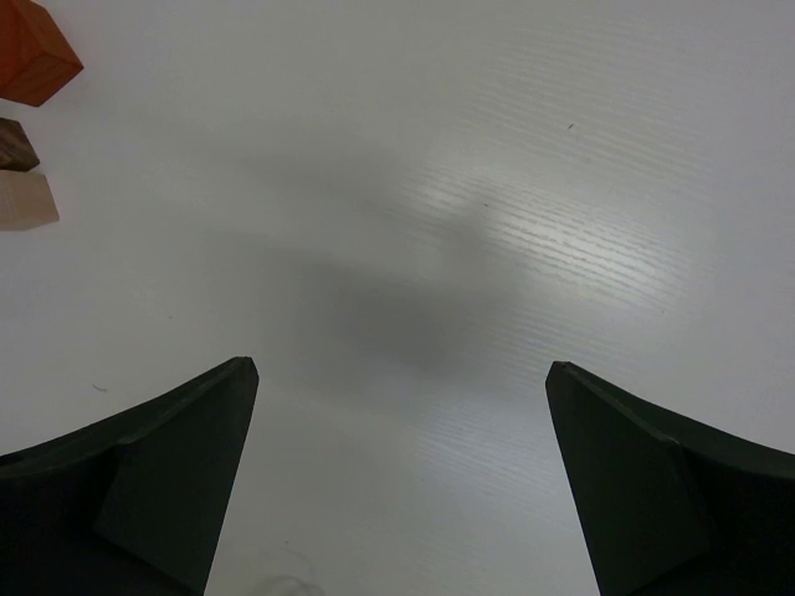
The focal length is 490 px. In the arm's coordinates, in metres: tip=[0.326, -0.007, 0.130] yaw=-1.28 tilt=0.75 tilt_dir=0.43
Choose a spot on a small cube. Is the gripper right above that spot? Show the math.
Small cube: pixel (40, 61)
Going straight down, the gripper lands at: (432, 311)
Error right in the picture: about -0.221 m
Error up in the picture: about 0.145 m
Picture right, in the arm's axes = (cos(yaw), sin(yaw)) = (cos(-1.28), sin(-1.28)) = (0.287, -0.958)
Picture up, in the arm's axes = (-sin(yaw), cos(yaw)) = (0.958, 0.287)
Move = error right * picture right + error up * picture up = -0.221 * (0.287, -0.958) + 0.145 * (0.958, 0.287) = (0.075, 0.253) m
Goal = tip + move = (0.326, -0.007) + (0.075, 0.253) = (0.401, 0.246) m
Length of the move = sqrt(0.075^2 + 0.253^2) = 0.264 m
Lined up (within 0.02 m)? 0.264 >= 0.02, so no
